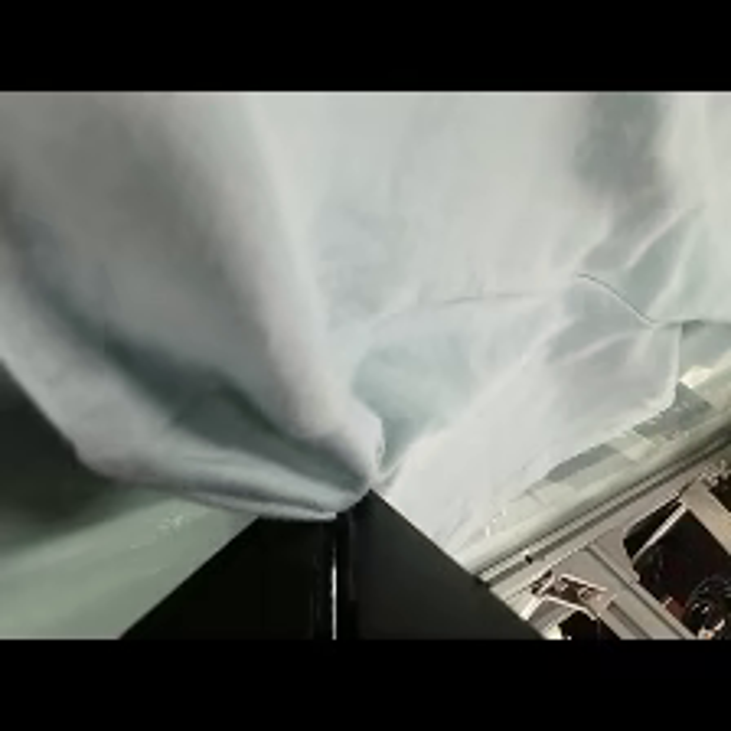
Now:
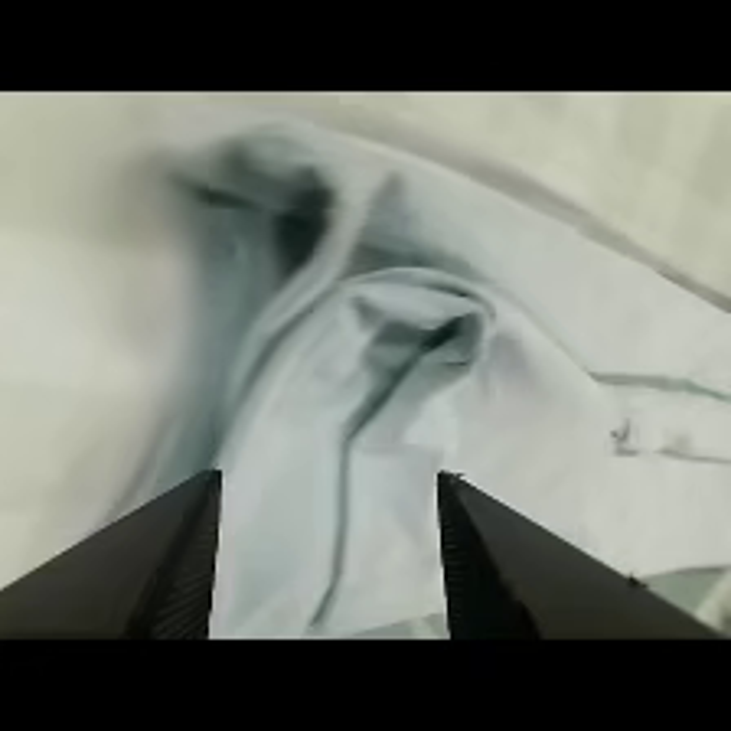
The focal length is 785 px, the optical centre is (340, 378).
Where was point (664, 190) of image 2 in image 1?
out of view
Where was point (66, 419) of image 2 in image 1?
out of view
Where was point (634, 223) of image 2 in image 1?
out of view
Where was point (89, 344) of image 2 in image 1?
out of view
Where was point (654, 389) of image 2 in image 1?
out of view
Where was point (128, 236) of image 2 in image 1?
out of view
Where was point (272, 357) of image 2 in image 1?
out of view
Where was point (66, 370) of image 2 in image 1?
out of view
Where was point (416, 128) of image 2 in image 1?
out of view
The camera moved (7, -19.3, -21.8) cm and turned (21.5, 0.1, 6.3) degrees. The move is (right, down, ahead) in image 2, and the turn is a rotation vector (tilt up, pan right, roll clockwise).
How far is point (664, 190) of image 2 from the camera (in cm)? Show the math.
Match in image 1: out of view, so can't triangulate
Estimated depth ≈ 36.3 cm
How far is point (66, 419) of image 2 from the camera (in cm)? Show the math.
Match in image 1: out of view, so can't triangulate
Estimated depth ≈ 21.2 cm
